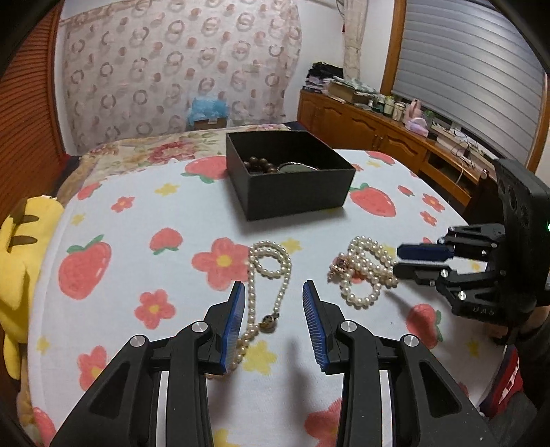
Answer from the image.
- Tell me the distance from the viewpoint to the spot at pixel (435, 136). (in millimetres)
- approx. 1156 millimetres
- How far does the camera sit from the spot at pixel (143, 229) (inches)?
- approx. 7.9 inches
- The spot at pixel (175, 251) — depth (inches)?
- approx. 7.3 inches
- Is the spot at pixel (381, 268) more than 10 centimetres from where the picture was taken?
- yep
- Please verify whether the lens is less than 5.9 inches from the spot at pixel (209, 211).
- nope
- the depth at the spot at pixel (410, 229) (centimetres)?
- approx. 25.1 centimetres
